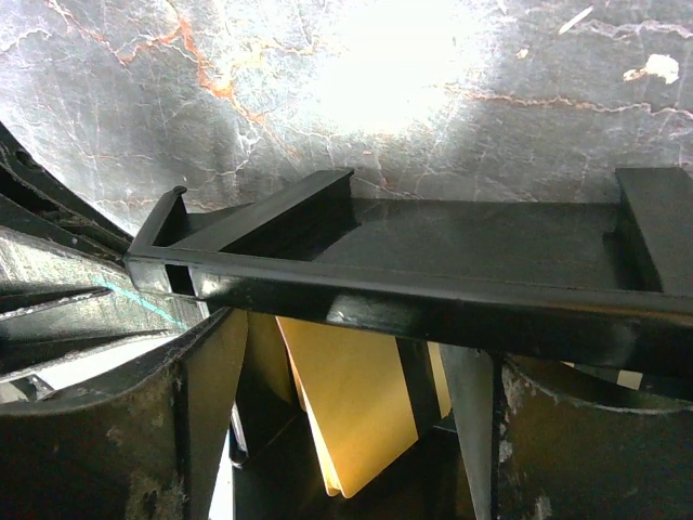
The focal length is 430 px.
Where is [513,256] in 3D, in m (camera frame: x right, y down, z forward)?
(0.039, -0.001, 0.096)

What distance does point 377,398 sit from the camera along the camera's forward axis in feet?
0.51

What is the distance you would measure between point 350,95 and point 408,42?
24mm

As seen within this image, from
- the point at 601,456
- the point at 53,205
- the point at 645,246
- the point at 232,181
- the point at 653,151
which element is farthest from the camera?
the point at 232,181

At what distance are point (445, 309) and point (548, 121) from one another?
74mm

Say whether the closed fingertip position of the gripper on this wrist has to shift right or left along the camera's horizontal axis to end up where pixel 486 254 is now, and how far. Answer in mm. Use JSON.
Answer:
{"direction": "right", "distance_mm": 35}

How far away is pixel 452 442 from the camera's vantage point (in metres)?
0.17

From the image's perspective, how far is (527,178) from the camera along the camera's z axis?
12.5 centimetres

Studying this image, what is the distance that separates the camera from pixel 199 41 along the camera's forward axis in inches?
6.02

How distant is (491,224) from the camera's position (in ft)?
0.38

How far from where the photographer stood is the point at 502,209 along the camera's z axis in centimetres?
12.5

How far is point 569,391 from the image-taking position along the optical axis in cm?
7.3

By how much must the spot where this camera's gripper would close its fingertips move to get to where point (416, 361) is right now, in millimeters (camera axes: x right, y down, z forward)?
(29, 20, 9)

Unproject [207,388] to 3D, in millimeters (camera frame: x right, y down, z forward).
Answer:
(-36, 33, 109)

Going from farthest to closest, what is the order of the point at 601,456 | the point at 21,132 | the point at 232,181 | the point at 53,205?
the point at 21,132, the point at 232,181, the point at 53,205, the point at 601,456

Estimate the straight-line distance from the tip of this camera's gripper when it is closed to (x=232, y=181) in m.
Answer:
0.07

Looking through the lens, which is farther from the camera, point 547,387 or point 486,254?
point 486,254

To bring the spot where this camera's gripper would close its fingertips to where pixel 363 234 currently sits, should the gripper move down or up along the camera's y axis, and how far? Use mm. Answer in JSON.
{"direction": "up", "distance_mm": 25}

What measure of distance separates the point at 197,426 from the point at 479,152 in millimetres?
109

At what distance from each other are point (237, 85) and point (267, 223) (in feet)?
0.23

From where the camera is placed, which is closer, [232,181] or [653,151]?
[653,151]

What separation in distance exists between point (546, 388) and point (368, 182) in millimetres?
93

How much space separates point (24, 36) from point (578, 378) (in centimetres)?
25.2

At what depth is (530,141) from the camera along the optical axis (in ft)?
0.40

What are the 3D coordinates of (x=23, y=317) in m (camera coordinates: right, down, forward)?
(-0.111, 0.019, 0.145)

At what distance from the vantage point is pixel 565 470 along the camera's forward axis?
0.07 metres

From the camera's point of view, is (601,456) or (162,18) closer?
(601,456)
